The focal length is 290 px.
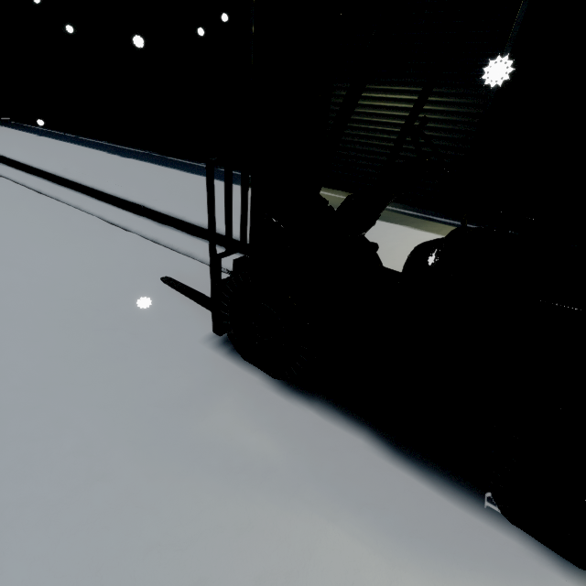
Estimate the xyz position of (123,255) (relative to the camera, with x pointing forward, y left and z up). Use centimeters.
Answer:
(337, 196, 43)

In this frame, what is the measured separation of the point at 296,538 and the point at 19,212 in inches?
213

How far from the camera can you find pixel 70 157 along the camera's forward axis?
7.15 meters

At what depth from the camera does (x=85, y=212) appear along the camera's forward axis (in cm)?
450

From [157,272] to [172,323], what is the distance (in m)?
0.98

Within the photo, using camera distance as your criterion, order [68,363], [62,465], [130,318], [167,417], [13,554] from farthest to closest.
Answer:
[130,318], [68,363], [167,417], [62,465], [13,554]

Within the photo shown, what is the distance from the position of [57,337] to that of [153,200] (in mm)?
2945

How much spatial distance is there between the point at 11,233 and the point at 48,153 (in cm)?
526

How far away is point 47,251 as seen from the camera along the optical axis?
3.28m

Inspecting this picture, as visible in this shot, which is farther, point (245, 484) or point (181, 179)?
point (181, 179)

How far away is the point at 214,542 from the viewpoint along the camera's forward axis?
1.20m

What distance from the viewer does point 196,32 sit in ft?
23.5

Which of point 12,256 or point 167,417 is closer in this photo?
point 167,417

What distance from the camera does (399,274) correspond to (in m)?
2.11

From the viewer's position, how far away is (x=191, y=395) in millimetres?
1802

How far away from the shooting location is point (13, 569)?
1068 millimetres

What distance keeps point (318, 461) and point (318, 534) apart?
312mm

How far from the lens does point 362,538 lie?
1265mm

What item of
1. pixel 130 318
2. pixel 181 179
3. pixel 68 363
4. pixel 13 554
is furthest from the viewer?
pixel 181 179

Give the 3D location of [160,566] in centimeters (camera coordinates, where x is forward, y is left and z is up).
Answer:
(112, 51, -105)

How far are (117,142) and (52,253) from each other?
30.9 feet

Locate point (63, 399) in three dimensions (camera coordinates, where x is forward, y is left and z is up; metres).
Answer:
(1.69, 1.32, -0.62)

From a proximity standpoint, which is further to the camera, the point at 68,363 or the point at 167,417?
the point at 68,363
